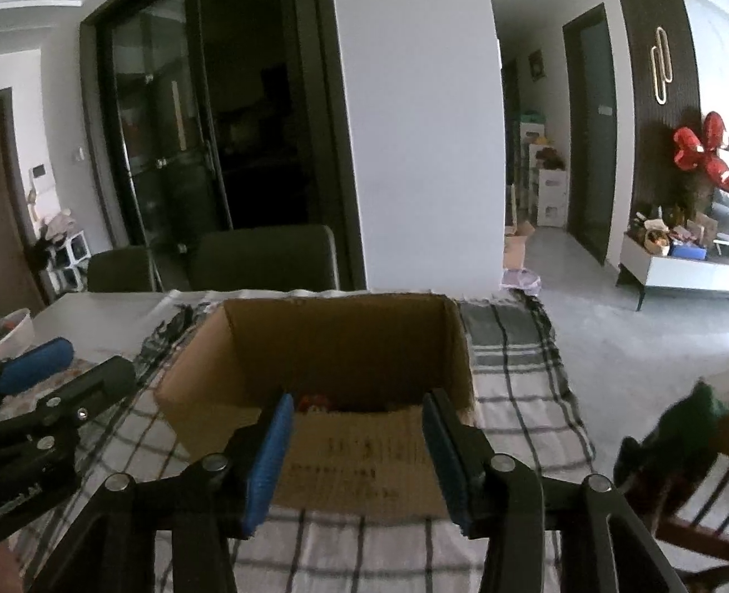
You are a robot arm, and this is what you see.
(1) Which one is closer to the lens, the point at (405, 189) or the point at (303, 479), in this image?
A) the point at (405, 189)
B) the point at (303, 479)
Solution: B
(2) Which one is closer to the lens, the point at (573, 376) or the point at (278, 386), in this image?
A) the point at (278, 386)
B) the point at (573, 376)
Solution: A
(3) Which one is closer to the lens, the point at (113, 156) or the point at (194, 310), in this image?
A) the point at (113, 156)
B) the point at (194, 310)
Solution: B
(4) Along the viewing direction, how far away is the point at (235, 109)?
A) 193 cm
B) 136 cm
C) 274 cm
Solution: B
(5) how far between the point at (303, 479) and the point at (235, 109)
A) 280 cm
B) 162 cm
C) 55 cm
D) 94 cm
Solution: B
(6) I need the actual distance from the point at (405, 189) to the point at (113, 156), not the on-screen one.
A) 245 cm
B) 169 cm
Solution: B
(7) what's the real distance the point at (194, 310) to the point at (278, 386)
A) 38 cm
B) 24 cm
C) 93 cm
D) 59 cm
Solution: A
